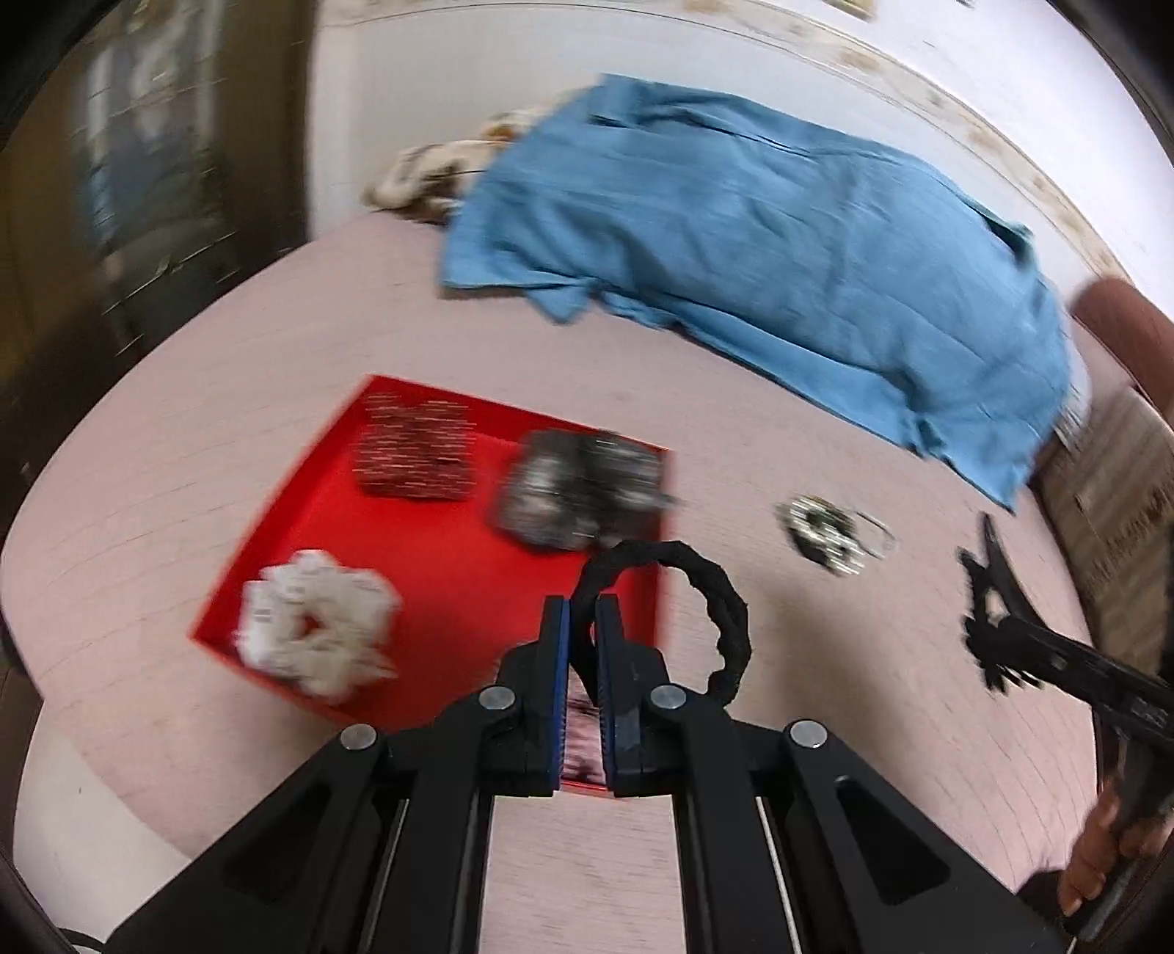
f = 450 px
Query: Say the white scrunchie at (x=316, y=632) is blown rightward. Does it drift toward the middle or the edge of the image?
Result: the middle
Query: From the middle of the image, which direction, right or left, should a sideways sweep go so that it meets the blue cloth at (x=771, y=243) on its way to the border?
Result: right
